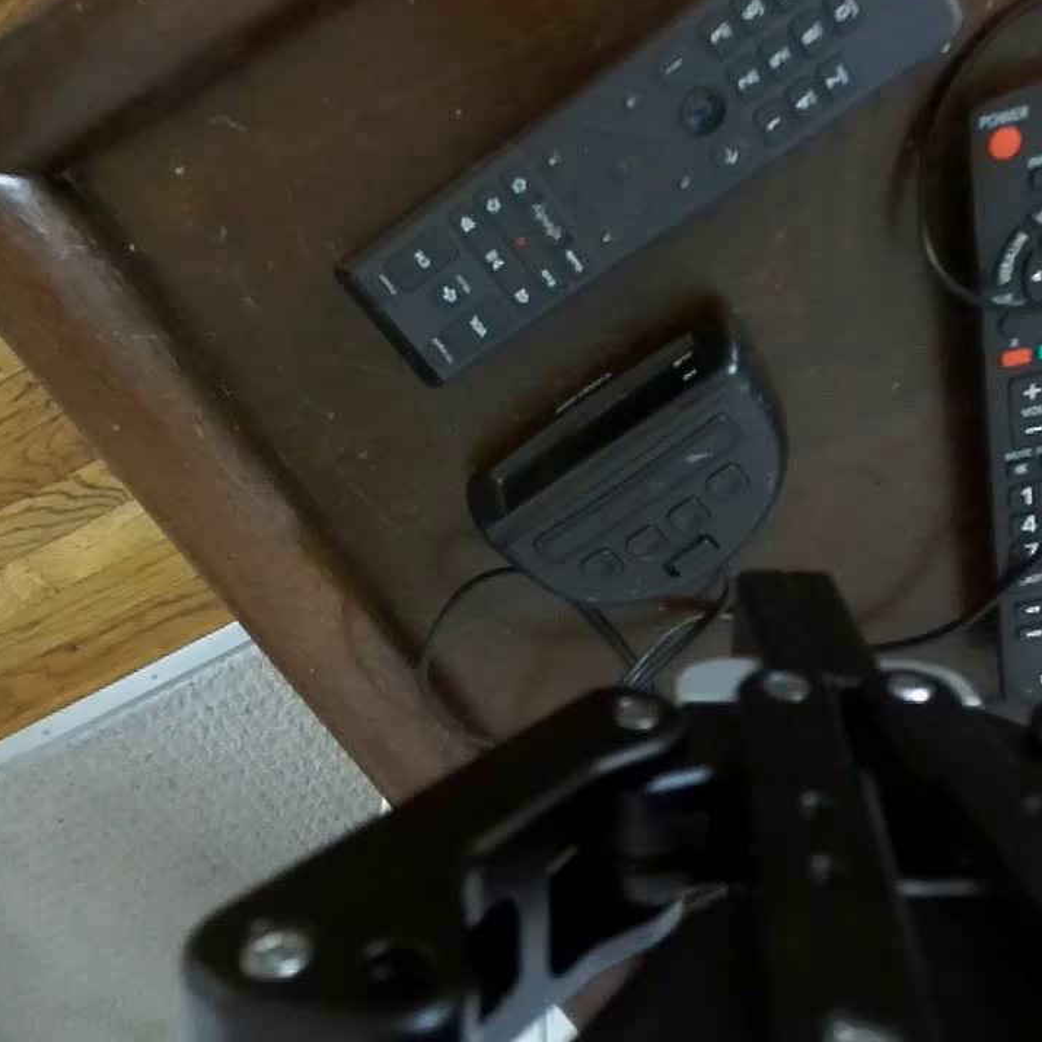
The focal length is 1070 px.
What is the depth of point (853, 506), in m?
0.37
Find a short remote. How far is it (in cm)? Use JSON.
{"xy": [768, 60], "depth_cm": 27.4}
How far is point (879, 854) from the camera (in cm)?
9.1
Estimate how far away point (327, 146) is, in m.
0.30
